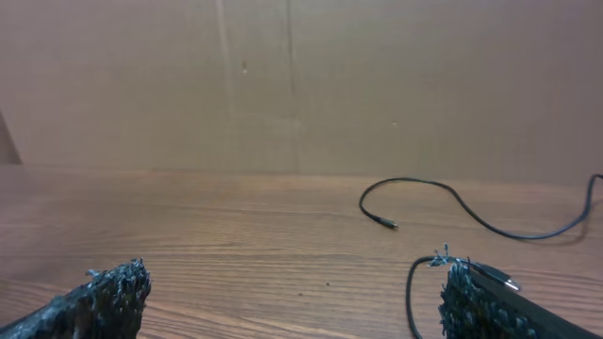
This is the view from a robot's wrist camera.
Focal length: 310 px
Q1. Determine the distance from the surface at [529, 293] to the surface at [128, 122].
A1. approximately 0.809 meters

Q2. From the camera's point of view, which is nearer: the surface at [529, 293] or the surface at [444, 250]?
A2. the surface at [529, 293]

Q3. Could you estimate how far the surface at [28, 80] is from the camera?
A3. approximately 0.757 meters

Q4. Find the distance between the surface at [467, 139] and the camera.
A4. approximately 0.561 meters

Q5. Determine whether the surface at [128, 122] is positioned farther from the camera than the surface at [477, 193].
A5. yes

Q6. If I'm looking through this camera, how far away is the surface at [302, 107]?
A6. approximately 0.615 meters

